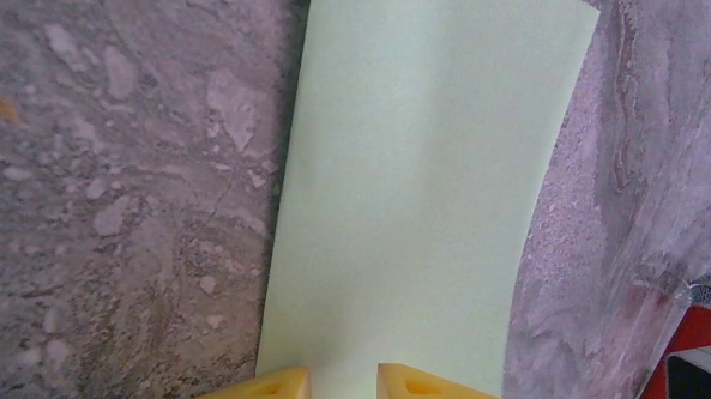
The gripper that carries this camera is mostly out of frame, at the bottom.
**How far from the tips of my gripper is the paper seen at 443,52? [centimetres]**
6.9

